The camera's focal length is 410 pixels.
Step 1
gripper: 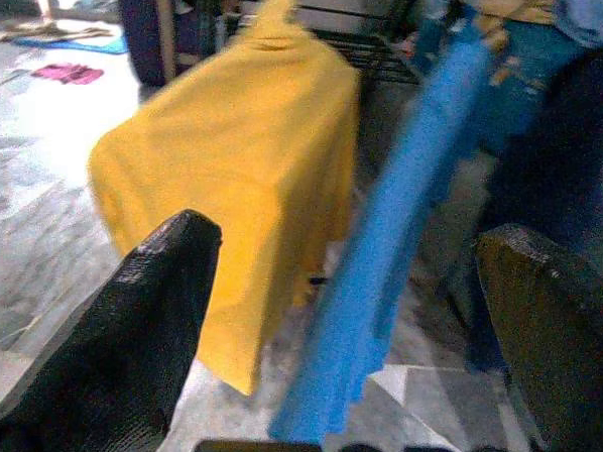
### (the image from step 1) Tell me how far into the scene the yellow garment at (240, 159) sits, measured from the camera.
around 341 mm

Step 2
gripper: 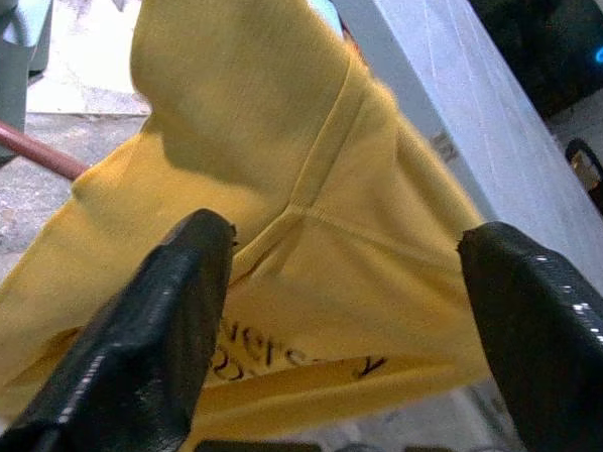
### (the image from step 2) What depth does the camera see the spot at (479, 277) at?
around 91 mm

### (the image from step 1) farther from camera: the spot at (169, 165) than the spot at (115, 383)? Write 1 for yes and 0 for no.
1

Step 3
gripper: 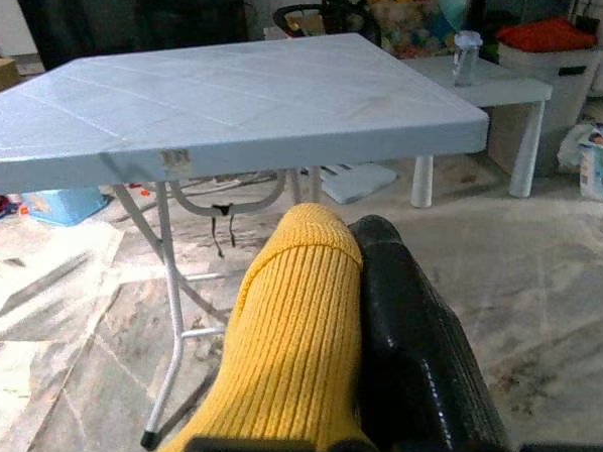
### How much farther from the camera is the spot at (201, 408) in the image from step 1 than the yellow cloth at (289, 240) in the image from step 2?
684 mm

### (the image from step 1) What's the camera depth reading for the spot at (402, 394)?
around 922 mm

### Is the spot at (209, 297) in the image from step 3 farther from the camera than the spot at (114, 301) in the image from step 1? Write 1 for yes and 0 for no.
1

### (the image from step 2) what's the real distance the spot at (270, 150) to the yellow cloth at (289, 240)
around 29 mm

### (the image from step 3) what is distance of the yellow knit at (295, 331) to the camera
around 60 mm

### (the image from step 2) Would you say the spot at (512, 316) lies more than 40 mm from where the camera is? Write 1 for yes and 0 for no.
1

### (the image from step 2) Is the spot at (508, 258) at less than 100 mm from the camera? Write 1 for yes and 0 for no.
1

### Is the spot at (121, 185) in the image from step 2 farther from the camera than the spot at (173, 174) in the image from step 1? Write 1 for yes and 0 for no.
0

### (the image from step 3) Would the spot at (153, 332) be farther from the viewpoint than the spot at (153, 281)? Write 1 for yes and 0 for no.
0

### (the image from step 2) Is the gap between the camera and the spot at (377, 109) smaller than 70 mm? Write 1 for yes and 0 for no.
0

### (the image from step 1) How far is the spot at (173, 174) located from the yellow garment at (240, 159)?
around 65 mm

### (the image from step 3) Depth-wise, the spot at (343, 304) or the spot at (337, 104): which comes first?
the spot at (343, 304)

